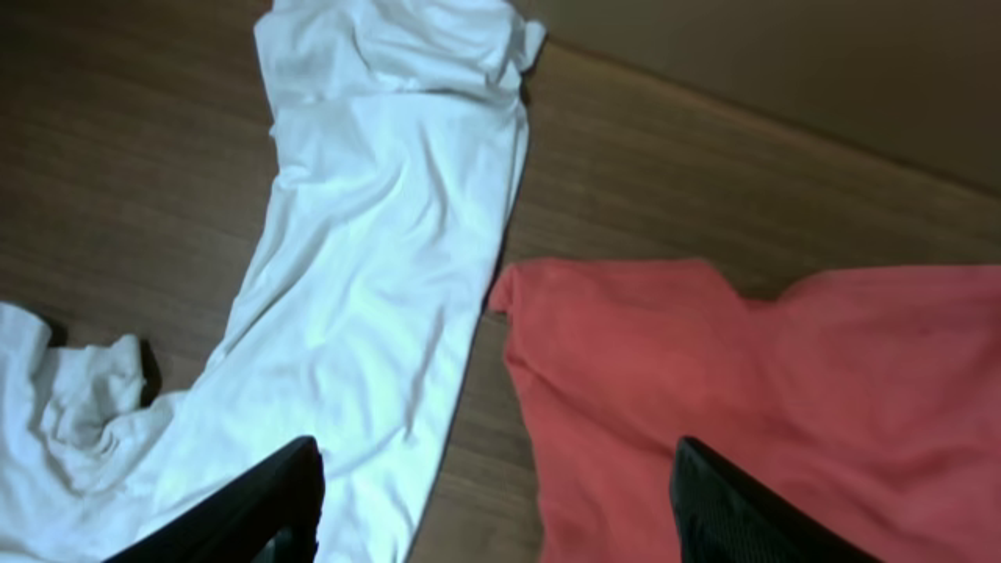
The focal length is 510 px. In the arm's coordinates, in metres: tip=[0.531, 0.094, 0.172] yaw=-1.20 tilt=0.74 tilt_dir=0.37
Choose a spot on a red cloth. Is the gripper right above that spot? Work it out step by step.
Red cloth: at (832, 382)
Spot straight below the gripper: (496, 441)
Gap right in the picture ≈ 0.181 m
Gap up in the picture ≈ 0.032 m
Picture right, in the arm's axes = (cos(yaw), sin(yaw)) = (cos(-1.20), sin(-1.20)) = (0.362, -0.932)
Picture up, in the arm's axes = (-sin(yaw), cos(yaw)) = (0.932, 0.362)
Move = gap right × picture right + gap up × picture up = 0.181 × (0.362, -0.932) + 0.032 × (0.932, 0.362) = (0.095, -0.157) m
New position = tip + move = (0.531, 0.094) + (0.095, -0.157) = (0.626, -0.063) m
Distance to move = √(0.095² + (-0.157)²) = 0.184 m
Lined up (within 0.02 m)? 0.184 ≥ 0.02, so no
